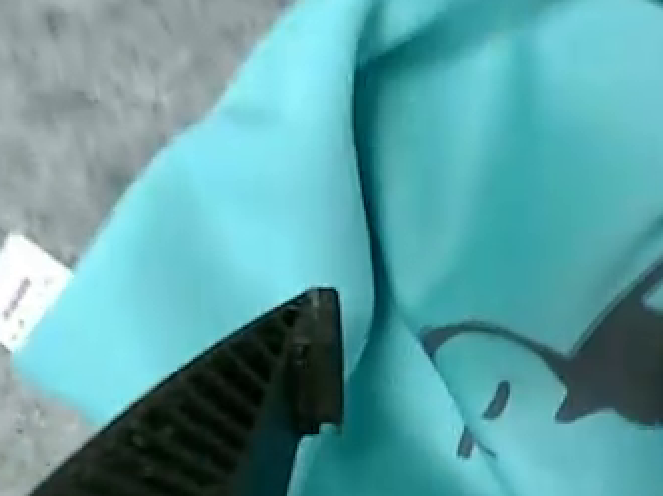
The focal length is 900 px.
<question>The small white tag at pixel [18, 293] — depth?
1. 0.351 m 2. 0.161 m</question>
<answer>2</answer>
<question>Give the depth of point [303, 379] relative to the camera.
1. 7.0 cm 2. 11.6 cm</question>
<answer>2</answer>
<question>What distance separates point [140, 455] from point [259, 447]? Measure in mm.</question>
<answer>12 mm</answer>
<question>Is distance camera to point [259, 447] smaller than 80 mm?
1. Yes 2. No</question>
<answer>2</answer>
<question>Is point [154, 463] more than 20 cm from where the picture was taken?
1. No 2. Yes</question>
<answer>1</answer>
